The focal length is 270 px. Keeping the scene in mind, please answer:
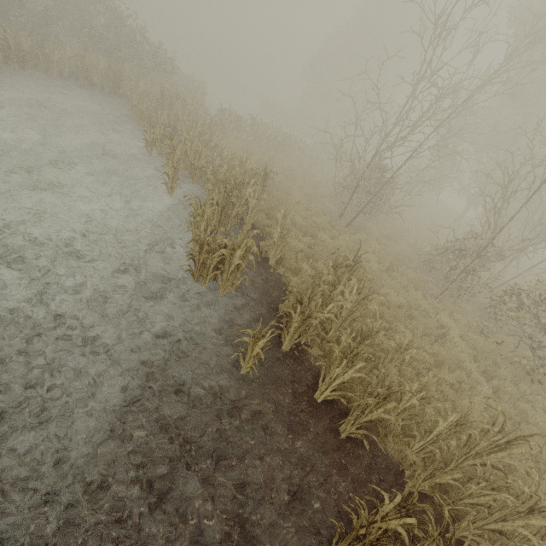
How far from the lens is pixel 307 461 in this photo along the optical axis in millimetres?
4465

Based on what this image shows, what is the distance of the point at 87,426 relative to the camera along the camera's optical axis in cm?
386

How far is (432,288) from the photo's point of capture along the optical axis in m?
10.6

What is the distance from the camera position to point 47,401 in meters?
3.93

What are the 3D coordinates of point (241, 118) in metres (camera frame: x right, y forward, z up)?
(-2.51, 22.02, 12.49)

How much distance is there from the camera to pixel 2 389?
3863mm

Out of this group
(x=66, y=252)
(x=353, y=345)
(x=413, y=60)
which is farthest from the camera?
(x=413, y=60)

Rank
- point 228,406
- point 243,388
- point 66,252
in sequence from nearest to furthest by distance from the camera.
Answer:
point 228,406
point 243,388
point 66,252

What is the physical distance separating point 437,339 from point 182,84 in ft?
85.7

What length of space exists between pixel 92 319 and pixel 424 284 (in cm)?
1093

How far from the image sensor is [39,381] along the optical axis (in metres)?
4.09

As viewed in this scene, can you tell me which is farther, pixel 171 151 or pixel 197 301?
pixel 171 151

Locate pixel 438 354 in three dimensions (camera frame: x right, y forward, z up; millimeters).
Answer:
(4804, 7945, -2371)

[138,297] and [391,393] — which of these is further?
[138,297]

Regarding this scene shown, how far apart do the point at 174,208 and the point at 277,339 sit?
6.12 meters

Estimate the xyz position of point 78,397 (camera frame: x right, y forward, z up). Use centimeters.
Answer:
(-291, 409, -187)

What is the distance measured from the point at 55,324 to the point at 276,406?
424 cm

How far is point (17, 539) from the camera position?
9.48ft

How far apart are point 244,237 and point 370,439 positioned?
4.78 meters

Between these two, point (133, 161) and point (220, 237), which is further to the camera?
point (133, 161)

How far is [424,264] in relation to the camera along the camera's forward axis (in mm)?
12773

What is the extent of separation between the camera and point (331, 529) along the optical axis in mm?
3875

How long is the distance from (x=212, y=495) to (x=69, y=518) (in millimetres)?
1637
